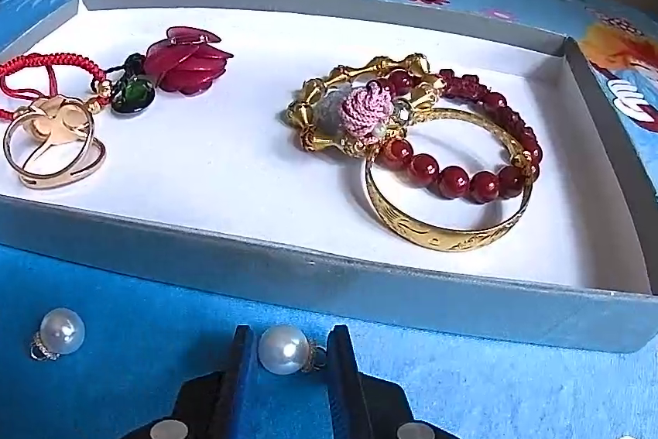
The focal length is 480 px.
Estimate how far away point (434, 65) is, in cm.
23.1
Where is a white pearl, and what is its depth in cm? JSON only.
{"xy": [284, 349], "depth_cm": 12.2}
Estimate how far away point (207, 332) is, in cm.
13.6
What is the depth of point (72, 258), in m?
0.149
